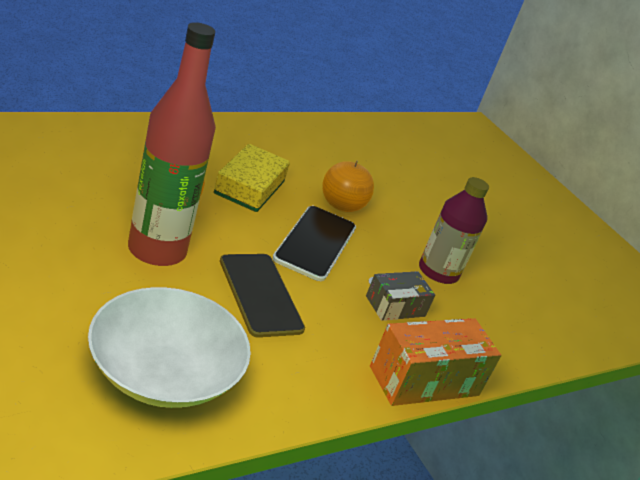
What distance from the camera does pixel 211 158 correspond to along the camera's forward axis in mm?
1261

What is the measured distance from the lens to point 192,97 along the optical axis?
911mm

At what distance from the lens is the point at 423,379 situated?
3.038 feet

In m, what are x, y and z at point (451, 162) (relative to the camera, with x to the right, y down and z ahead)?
(0.235, -0.139, 1.471)

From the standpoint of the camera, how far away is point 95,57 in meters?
3.157

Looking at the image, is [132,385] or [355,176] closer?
[132,385]

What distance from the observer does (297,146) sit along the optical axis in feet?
4.476

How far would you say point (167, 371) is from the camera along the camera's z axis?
882mm

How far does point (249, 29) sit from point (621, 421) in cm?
280.5

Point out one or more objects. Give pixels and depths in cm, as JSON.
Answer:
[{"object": "box", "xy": [400, 295], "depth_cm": 104.3}, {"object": "sponge", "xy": [251, 177], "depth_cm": 117.6}]

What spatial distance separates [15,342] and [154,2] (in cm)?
314.6

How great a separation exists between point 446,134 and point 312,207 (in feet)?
1.493

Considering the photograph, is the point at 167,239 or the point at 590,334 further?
the point at 590,334

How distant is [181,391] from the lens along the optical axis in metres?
0.865

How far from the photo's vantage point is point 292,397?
90.7 centimetres

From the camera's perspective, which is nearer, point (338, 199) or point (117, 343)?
point (117, 343)

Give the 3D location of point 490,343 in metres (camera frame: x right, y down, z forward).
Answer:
(0.200, 0.121, 0.963)

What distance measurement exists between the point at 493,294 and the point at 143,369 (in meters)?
0.531
